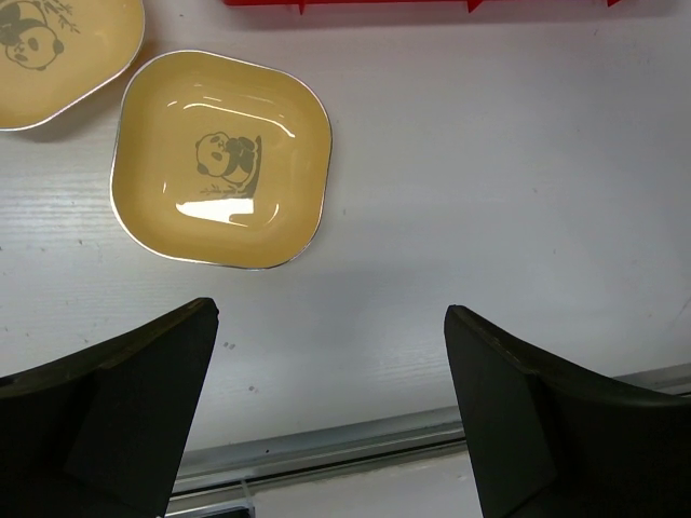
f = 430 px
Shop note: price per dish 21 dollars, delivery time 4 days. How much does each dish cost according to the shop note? Each dish costs 21 dollars.
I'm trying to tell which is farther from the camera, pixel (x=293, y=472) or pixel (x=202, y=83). Depth comparison of pixel (x=293, y=472) and pixel (x=202, y=83): the farther is pixel (x=293, y=472).
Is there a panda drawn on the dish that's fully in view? Yes, there is.
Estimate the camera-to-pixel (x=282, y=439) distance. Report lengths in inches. From where the picture was taken, pixel (x=282, y=439) is about 13.9 inches away.
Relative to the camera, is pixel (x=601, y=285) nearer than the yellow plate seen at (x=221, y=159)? No
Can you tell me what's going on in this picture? Two dark gripper fingers reach over a pale surface holding yellow panda-decorated dishes, with part of a red object at the top edge.
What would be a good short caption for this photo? Panda dishes beneath a gripper
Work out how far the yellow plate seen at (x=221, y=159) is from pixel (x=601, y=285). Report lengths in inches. Pixel (x=601, y=285) lies at a distance from the yellow plate seen at (x=221, y=159) of about 14.8 inches.
